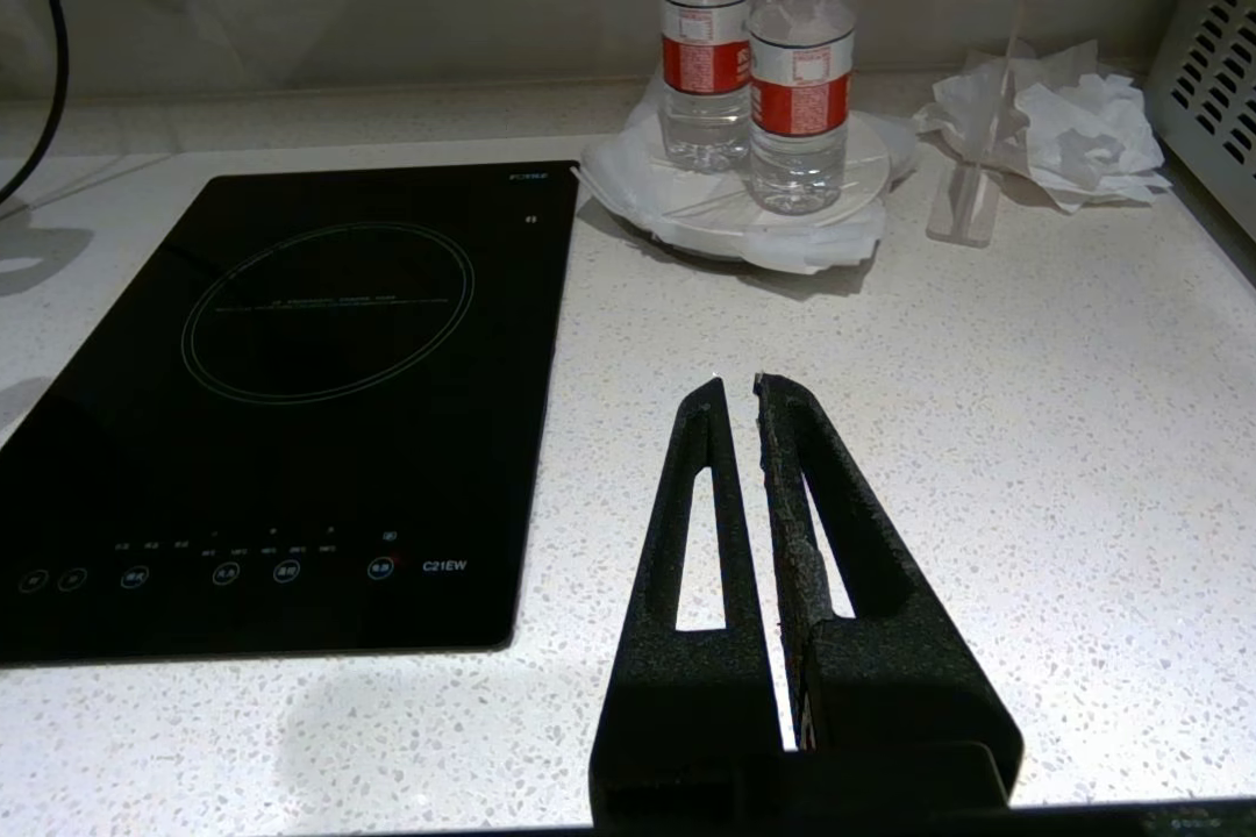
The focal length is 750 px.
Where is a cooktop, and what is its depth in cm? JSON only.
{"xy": [250, 495], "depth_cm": 40.3}
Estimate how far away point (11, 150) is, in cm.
66.5
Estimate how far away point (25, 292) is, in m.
0.54
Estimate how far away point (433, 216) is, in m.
0.58
